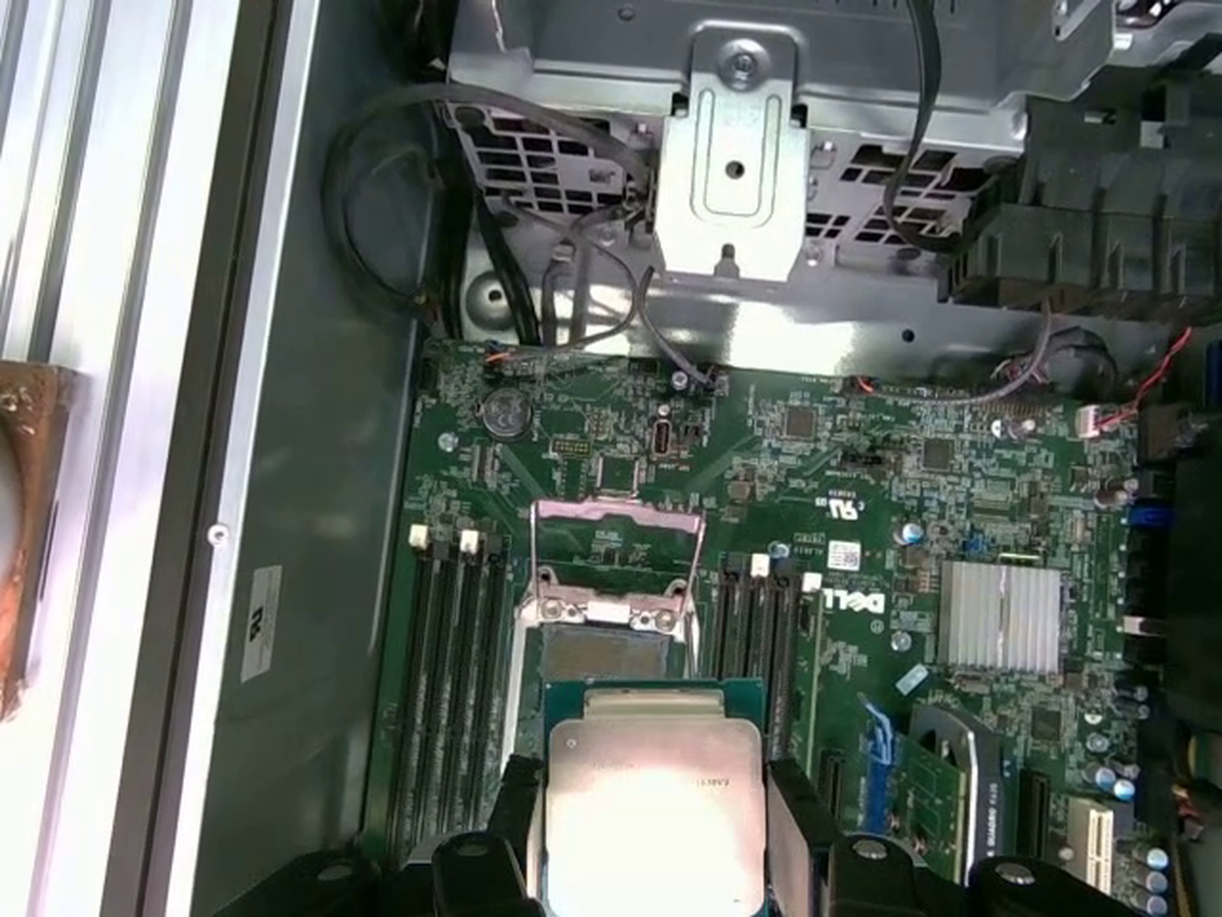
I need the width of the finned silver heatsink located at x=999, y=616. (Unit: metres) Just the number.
0.047
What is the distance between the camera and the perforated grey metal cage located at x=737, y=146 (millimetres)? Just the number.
244
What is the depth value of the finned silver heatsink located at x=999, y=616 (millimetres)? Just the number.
300
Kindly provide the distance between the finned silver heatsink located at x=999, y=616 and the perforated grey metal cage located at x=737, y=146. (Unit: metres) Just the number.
0.207
